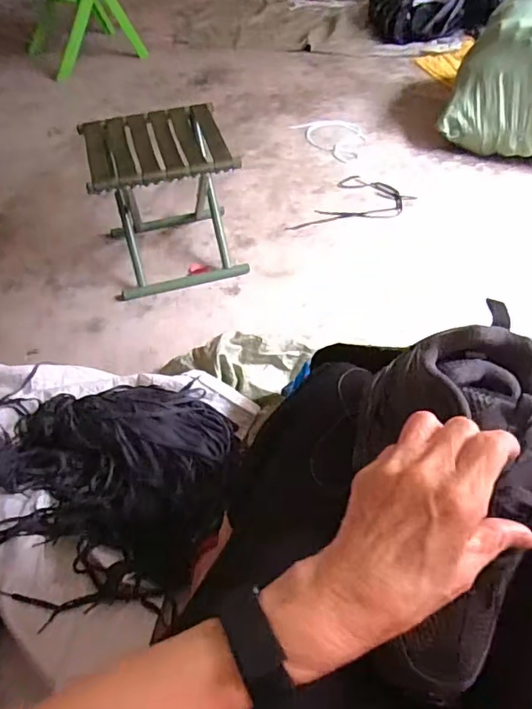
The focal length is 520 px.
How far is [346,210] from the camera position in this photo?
4.814ft

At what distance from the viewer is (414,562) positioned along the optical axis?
0.26 metres

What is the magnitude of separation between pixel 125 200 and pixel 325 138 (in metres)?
0.80

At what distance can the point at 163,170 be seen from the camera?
102.5cm

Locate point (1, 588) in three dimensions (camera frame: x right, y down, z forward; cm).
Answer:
(-38.3, 33.9, 75.2)

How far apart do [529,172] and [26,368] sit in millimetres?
1454

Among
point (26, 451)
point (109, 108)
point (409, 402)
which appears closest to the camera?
point (409, 402)

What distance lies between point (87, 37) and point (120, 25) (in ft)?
0.56

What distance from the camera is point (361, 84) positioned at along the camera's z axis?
2.02m

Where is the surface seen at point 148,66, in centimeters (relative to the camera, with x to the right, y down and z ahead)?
(-46.8, -114.2, 206.3)

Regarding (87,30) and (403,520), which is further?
(87,30)

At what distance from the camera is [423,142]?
1650mm

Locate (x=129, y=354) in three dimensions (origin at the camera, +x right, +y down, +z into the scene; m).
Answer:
(-0.294, -0.001, 1.119)

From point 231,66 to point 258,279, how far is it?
121.1cm

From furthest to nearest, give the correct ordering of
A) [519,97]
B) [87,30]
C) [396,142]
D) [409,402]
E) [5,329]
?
[87,30], [396,142], [519,97], [5,329], [409,402]

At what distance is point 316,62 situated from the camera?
208.3 cm

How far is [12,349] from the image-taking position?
44.49 inches

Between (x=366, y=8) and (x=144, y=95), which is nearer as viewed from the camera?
(x=144, y=95)

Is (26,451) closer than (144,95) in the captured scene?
Yes

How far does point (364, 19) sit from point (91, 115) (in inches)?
51.55

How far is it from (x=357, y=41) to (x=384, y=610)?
248.5cm

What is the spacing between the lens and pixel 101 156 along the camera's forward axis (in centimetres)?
107.4

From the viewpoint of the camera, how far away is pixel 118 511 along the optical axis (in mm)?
792
